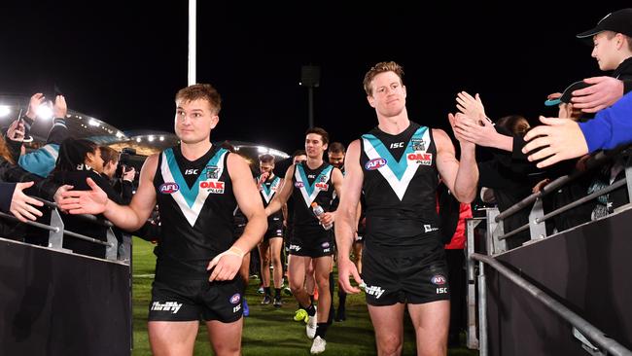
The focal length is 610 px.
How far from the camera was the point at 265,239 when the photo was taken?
11.3 meters

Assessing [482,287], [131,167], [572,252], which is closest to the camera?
[572,252]

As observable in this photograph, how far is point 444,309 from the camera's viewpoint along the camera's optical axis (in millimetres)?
3979

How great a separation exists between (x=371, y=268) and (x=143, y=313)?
19.8 ft

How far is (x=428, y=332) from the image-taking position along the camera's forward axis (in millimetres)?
3928

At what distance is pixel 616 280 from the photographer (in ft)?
8.31

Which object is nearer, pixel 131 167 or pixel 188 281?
pixel 188 281

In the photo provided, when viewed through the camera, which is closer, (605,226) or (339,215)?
(605,226)

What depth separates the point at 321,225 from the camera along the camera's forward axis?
7.78 meters

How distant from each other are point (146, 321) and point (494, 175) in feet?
19.6

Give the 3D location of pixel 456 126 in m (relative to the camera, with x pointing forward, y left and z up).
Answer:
(3.06, -0.70, 0.25)

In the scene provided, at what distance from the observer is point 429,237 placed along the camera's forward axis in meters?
4.15

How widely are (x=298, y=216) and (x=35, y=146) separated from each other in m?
3.41

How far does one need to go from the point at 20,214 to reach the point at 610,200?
3.20 m

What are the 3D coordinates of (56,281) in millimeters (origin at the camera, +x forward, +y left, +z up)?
(4270, 1800, -719)

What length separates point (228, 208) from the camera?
411 centimetres

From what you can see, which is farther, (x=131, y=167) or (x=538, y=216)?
(x=131, y=167)

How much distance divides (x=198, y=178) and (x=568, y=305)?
2.34 meters

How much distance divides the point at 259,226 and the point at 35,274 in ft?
4.76

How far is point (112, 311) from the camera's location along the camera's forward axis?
18.4ft

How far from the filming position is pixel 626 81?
2529 millimetres

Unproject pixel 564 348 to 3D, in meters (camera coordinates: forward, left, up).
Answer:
(3.26, -1.32, -0.90)

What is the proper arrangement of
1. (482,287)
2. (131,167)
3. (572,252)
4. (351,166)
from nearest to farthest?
1. (572,252)
2. (351,166)
3. (482,287)
4. (131,167)
